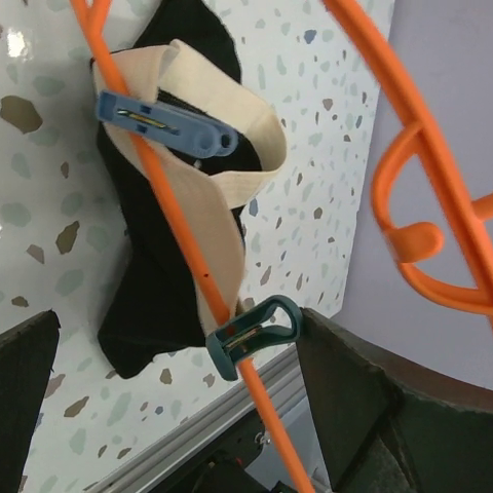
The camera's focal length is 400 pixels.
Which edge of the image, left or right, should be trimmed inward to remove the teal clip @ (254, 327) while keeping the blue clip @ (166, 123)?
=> Right.
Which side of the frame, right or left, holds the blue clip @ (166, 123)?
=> Left.
